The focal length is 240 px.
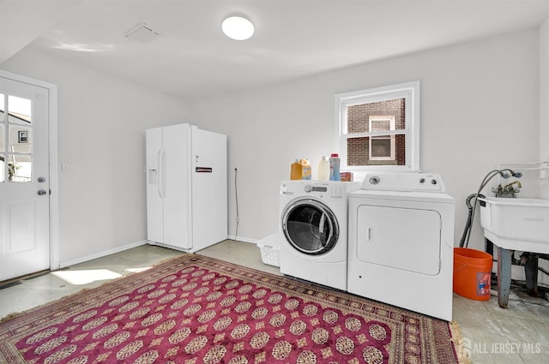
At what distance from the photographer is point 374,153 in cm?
288

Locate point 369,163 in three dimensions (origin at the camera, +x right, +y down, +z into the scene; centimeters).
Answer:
(114, -23, 289)

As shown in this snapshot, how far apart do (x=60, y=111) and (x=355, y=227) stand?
10.8ft

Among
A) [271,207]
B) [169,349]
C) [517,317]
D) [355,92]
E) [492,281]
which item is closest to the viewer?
[169,349]

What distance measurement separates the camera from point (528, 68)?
215cm

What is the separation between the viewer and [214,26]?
208 centimetres

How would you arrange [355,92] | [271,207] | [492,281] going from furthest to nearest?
[271,207] → [355,92] → [492,281]

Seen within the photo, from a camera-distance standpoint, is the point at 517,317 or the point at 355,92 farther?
the point at 355,92

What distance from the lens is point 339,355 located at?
4.51 ft

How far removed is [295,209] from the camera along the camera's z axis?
2.28 meters

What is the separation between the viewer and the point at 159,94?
373 cm

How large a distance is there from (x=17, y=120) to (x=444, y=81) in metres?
4.25

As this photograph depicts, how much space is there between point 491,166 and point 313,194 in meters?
1.72

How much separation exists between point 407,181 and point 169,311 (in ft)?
7.64

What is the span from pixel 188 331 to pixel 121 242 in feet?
7.33

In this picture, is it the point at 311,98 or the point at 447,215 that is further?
the point at 311,98

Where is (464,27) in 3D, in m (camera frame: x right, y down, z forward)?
(1.65, -1.34, 2.10)

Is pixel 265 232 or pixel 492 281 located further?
pixel 265 232

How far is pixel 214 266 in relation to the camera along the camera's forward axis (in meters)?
2.66

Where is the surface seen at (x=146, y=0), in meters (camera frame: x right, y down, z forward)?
(-0.94, -1.33, 1.77)

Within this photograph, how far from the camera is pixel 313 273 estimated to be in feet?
7.16

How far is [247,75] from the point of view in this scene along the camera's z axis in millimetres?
3121

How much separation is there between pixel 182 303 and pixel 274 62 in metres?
2.59
